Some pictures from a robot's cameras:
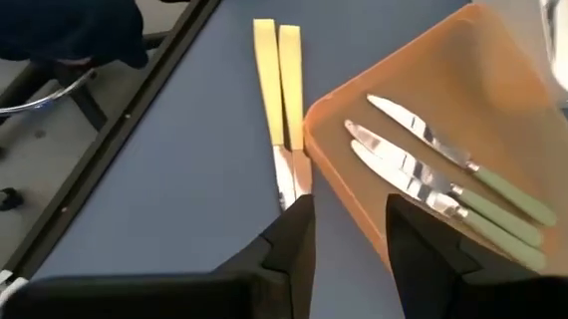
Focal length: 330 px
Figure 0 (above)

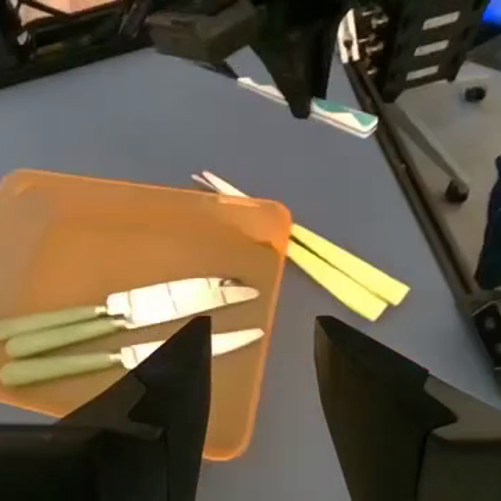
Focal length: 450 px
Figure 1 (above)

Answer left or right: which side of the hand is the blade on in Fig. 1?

left

